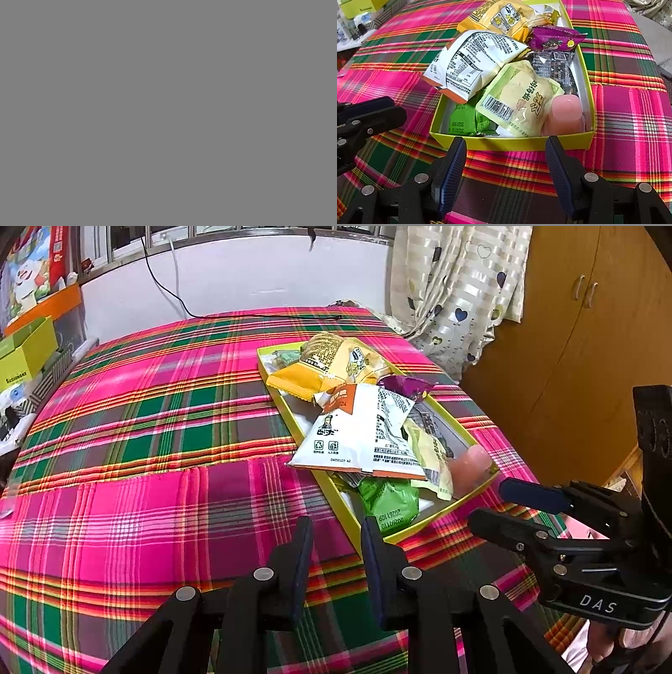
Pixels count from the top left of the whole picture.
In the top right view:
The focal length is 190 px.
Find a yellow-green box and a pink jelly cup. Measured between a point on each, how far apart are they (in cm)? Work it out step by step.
Yellow-green box: pixel (524, 144), depth ≈ 16.0 cm
Pink jelly cup: pixel (567, 113), depth ≈ 14.3 cm
Difference across the image ≈ 4.3 cm
Depth difference = 16.0 - 14.3 = 1.7 cm
Total distance = √(difference across the image² + depth difference²) = √(4.3² + 1.7²) = 4.6 cm
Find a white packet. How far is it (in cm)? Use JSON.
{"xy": [475, 63], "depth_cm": 17.6}
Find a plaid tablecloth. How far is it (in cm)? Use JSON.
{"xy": [629, 116], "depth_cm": 17.2}
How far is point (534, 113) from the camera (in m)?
0.169
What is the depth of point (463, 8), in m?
0.458
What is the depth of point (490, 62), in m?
0.182
